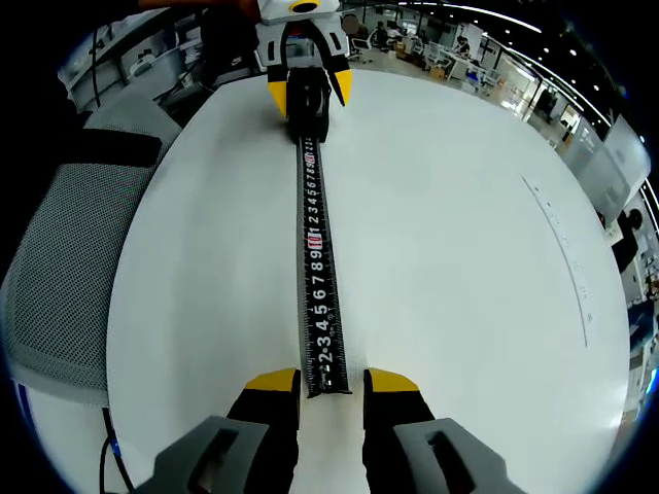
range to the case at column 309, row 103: 7.3 in
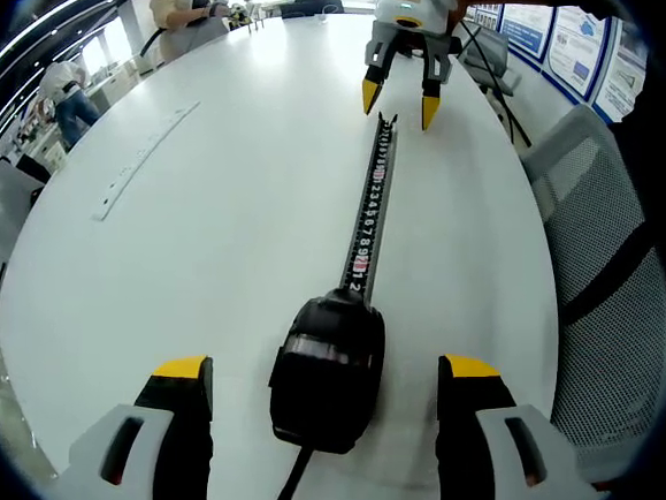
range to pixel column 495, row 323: 6.8 in
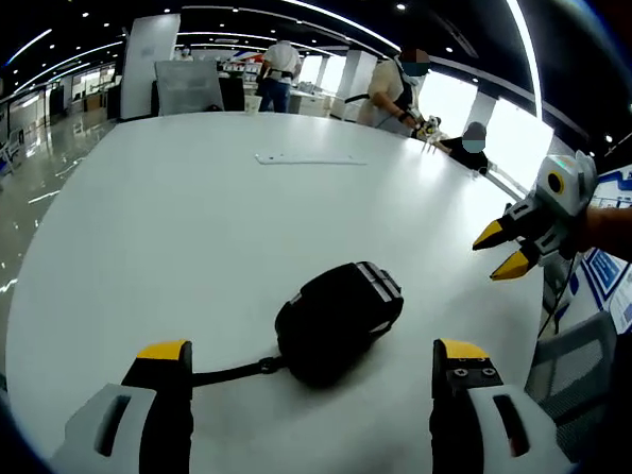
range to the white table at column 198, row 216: 10.6 in
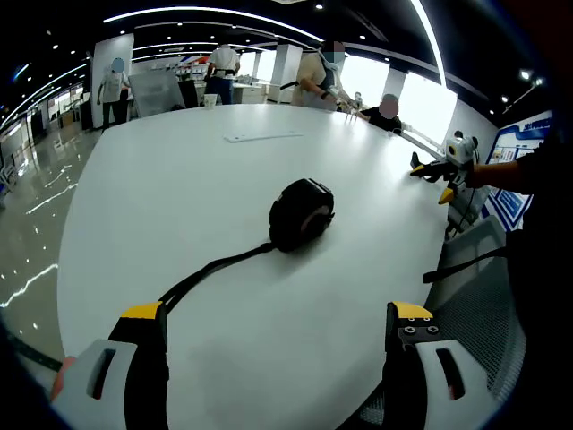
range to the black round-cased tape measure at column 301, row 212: 8.3 in
